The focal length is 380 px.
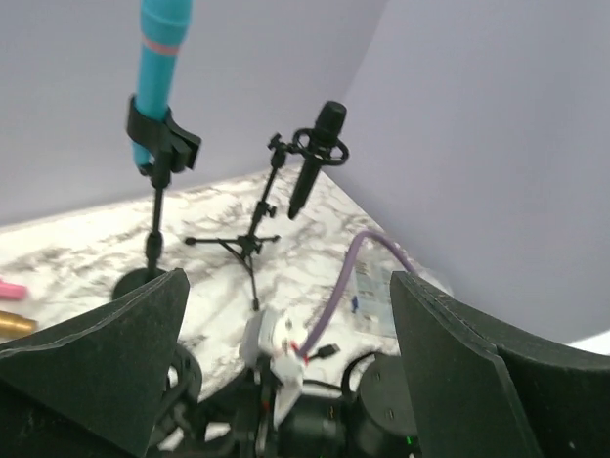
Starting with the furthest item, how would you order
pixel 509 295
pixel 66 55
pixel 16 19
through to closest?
pixel 509 295 > pixel 66 55 > pixel 16 19

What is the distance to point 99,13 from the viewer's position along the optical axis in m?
0.514

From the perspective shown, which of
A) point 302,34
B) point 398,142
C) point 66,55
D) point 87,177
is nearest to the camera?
point 66,55

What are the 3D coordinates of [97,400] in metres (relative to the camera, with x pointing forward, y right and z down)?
(0.083, -0.046, 0.038)

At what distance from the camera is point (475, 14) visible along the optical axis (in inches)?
29.55

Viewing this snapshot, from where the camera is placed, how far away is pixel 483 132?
2.626ft

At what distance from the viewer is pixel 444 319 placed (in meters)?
0.095

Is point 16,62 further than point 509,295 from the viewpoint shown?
No

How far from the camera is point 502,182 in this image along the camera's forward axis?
0.800m

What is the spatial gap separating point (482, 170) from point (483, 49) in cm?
24.2

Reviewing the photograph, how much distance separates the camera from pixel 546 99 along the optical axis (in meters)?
0.705

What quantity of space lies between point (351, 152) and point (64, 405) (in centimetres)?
102.7

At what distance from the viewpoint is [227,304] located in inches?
26.47

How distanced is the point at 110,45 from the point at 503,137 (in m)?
0.726

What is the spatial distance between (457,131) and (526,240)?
0.275 m

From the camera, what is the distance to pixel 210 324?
63.4 cm

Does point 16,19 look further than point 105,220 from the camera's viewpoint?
No

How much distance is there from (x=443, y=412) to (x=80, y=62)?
0.634 meters

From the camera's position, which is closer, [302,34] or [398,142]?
[302,34]

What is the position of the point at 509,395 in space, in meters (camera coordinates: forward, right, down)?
(0.065, 0.035, 0.029)

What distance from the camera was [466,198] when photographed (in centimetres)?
86.2

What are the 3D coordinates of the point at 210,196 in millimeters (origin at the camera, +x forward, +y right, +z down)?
(858, -211, -73)

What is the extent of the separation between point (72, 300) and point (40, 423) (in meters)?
0.606
